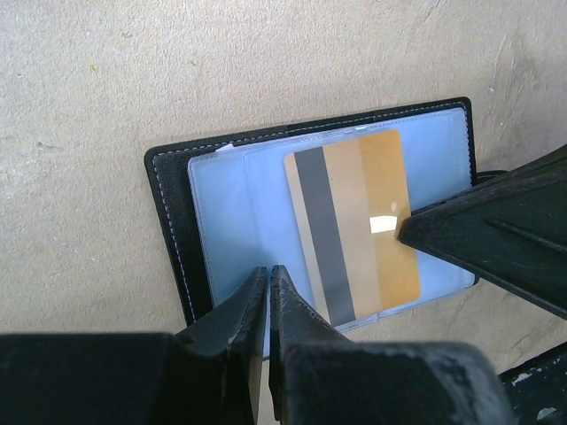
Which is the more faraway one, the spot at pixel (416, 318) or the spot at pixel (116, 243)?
spot at pixel (416, 318)

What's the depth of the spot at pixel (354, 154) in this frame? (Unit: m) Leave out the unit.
0.153

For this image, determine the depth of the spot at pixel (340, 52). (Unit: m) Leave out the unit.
0.153

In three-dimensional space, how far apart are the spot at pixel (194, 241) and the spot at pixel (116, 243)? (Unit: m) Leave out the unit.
0.030

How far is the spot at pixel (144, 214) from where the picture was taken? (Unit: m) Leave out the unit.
0.136

